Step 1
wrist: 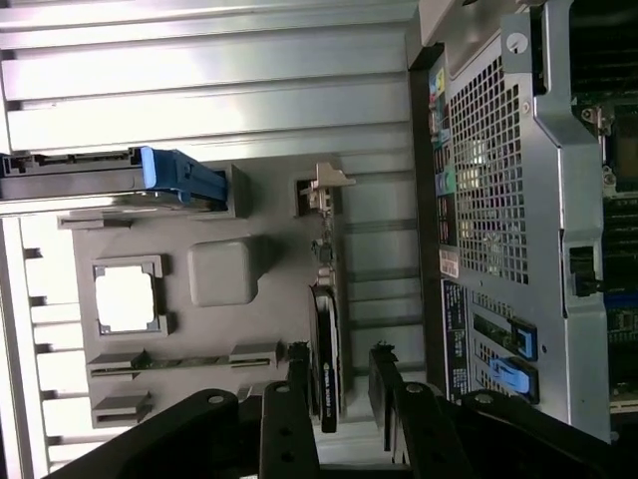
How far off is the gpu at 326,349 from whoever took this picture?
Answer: 24.3 cm
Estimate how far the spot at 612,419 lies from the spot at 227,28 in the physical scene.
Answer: 43.8 cm
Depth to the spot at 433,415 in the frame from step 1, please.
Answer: 9.1 cm
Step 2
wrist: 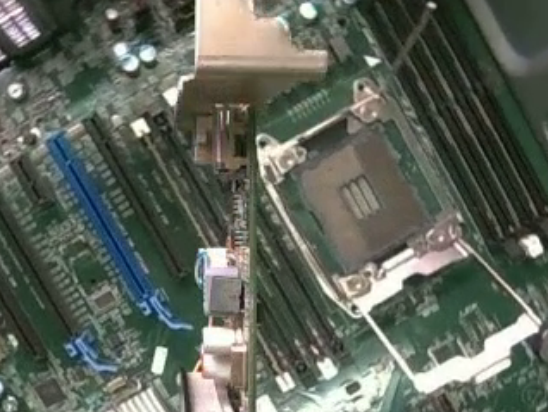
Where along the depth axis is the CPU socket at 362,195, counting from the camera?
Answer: 34.6 cm
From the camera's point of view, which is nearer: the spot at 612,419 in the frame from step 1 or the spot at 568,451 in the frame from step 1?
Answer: the spot at 568,451 in the frame from step 1
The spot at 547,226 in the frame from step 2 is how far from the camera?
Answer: 34.1 cm
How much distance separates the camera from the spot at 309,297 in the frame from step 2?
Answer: 33.8 cm
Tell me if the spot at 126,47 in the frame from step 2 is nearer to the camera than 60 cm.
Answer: yes
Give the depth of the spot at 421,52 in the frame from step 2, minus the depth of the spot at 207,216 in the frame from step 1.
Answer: 7.6 cm
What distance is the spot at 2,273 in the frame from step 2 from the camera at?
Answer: 31.9 cm
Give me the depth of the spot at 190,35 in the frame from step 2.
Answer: 33.5 cm
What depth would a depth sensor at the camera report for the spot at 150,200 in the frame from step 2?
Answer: 33.0 cm
